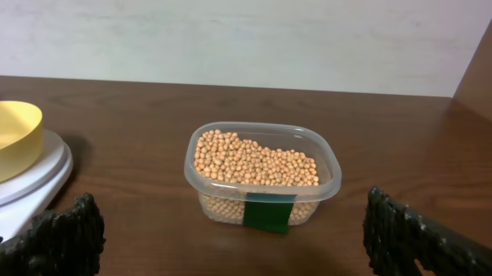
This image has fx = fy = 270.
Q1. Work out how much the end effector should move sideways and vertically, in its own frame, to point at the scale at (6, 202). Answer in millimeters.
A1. Aligning the claw with the scale at (6, 202) in the end effector's frame takes 226 millimeters left and 109 millimeters down.

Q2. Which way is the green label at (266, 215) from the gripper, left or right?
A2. I'm going with right.

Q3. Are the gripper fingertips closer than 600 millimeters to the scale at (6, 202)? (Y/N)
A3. Y

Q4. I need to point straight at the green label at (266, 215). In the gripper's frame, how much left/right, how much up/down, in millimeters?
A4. It's 38 millimeters right and 124 millimeters down in the gripper's frame.

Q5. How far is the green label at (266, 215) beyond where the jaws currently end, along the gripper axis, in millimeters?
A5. Around 138 millimeters forward.

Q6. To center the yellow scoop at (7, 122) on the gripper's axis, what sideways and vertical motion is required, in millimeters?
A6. It's 272 millimeters left and 57 millimeters down.

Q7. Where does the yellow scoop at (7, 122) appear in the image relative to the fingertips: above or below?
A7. In the image, the yellow scoop at (7, 122) is above the fingertips.

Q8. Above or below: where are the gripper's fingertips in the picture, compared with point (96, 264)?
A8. In the picture, the gripper's fingertips are above point (96, 264).

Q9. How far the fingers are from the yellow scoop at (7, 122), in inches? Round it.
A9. approx 14 inches

